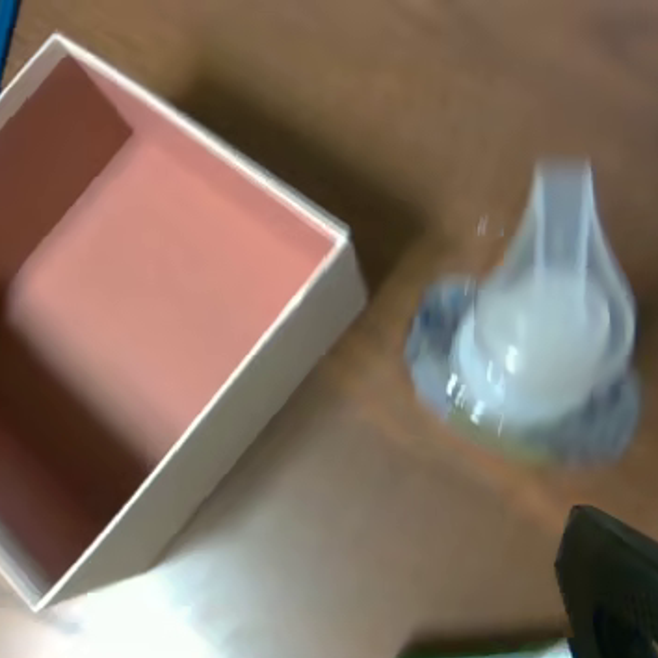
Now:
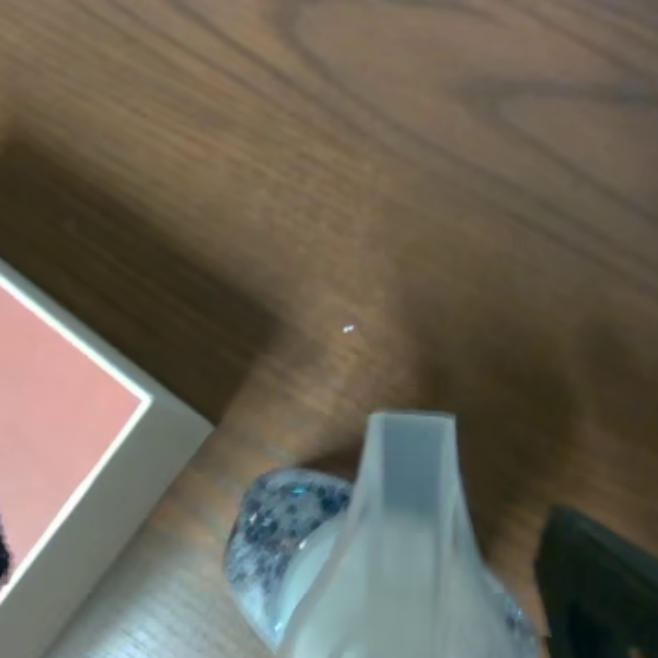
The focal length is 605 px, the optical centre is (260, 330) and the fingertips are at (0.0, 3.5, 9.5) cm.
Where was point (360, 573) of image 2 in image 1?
[526, 293]
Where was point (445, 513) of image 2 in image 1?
[582, 246]
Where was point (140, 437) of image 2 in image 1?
[333, 272]
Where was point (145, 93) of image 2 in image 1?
[314, 42]
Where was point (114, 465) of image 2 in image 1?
[315, 289]
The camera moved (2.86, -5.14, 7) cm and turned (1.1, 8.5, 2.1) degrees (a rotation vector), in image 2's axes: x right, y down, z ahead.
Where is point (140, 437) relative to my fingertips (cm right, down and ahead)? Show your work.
In image 1: (333, 272)
Lens distortion: small
Corrected for the turn = (333, 272) rotated by (-1.1, -8.5, -2.1) degrees = (241, 283)
Shift in y = 283 - 437 = -154 px
Pixels from centre = 283 - 330 = -47 px
Depth = (focal length * move down - pixels from centre * move ahead) / shift = (605 * (-5.14) - (-47) * 7) / (-154) = (-3109.7 - (-329)) / (-154) = -2780.7 / (-154) = 18.1 cm
Right of the camera = (x - centre x) * depth / focal length = (140 - 260) * 18.1 / 605 = -3.6 cm
Down from the camera = (y - centre y) * depth / focal length = (437 - 330) * 18.1 / 605 = 3.2 cm
Offset = (right, down, depth) - fingertips = (-3.6, 3.2, 18.1) - (0.0, 3.5, 9.5) = (-3.6, -0.3, 8.6) cm
Would closing now pinch that exact spot? no
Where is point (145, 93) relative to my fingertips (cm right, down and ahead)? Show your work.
In image 1: (314, 42)
Lens distortion: small
Corrected for the turn = (314, 42) rotated by (-1.1, -8.5, -2.1) degrees = (214, 56)
Shift in x = 214 - 145 = 69 px
Pixels from centre = 214 - 260 = -46 px
Depth = (focal length * move right - pixels from centre * move ahead) / shift = (605 * 2.86 - (-46) * 7) / 69 = (1730.3 - (-322)) / 69 = 2052.3 / 69 = 29.7 cm
Right of the camera = (x - centre x) * depth / focal length = (145 - 260) * 29.7 / 605 = -5.6 cm
Down from the camera = (y - centre y) * depth / focal length = (93 - 330) * 29.7 / 605 = -11.6 cm
Offset = (right, down, depth) - fingertips = (-5.6, -11.6, 29.7) - (0.0, 3.5, 9.5) = (-5.6, -15.1, 20.2) cm
Would closing now pinch that exact spot? no
